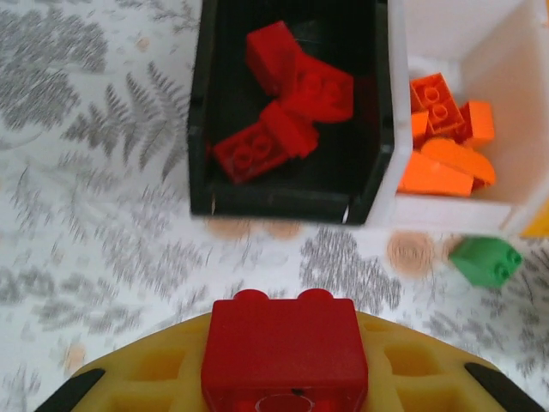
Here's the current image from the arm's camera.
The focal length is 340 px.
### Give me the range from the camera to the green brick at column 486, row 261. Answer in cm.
approx. 24.6 cm

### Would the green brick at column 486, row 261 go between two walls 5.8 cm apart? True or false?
true

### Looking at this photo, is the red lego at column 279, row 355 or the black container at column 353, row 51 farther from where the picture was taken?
the black container

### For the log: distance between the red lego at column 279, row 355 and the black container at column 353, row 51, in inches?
approx. 9.6 in

